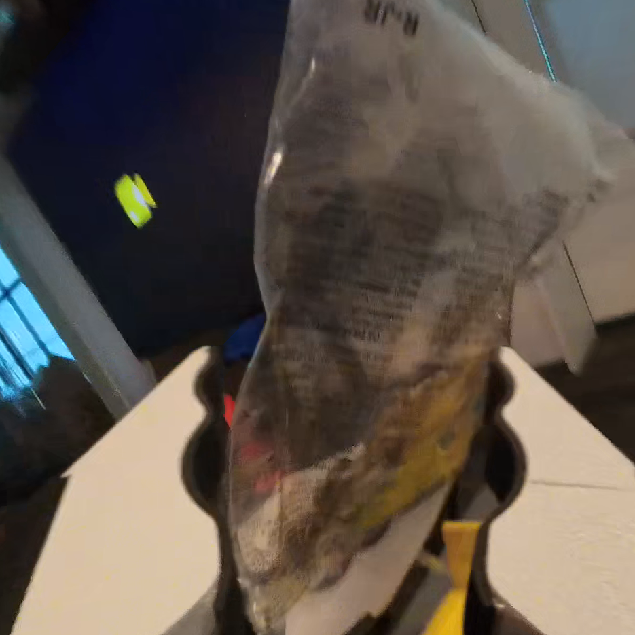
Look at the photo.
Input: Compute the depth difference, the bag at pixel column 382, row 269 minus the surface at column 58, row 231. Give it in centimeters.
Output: -217.5
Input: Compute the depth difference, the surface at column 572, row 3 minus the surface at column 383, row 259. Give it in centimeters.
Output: 220.5
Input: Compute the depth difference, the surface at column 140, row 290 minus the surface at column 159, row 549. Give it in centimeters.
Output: 206.9
